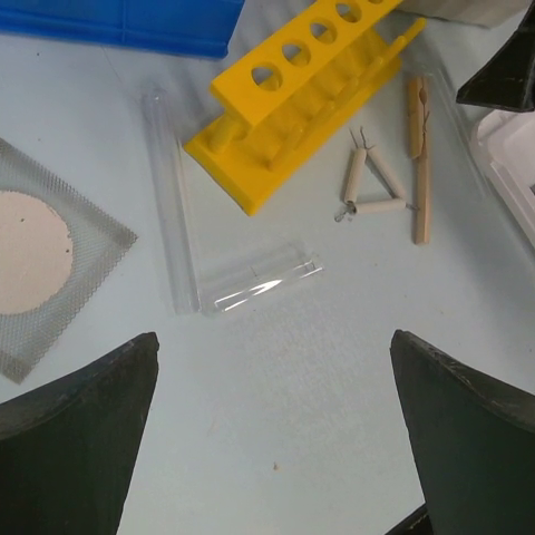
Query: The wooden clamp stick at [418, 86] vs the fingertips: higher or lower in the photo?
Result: Higher.
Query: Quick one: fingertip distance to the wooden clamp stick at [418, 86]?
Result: 0.382 m.
